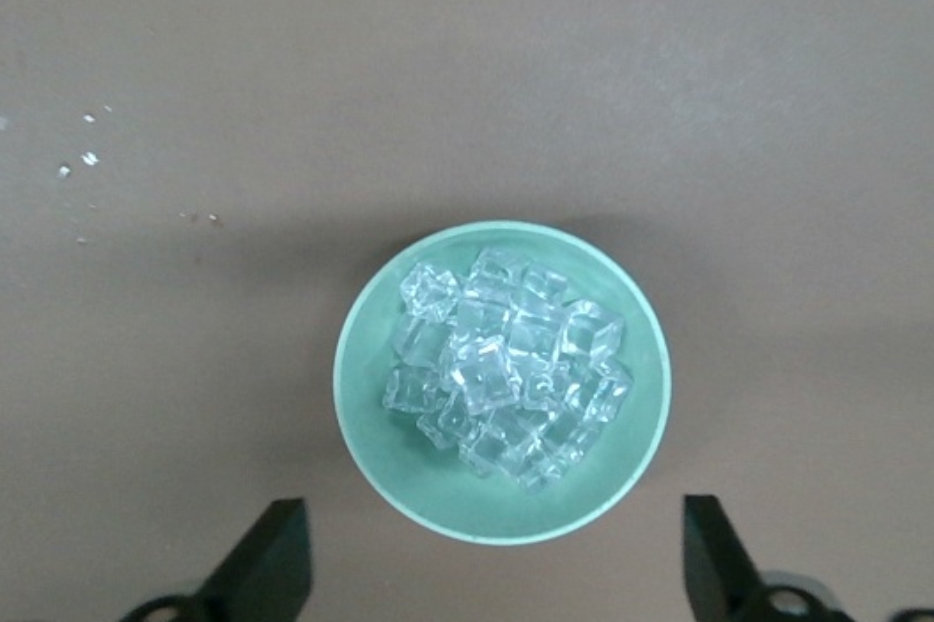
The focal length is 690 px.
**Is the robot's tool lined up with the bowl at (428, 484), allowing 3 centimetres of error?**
no

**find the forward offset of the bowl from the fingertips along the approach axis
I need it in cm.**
roughly 12.4 centimetres

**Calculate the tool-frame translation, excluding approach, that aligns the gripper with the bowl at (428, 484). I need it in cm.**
3.6 centimetres to the left, then 4.9 centimetres down

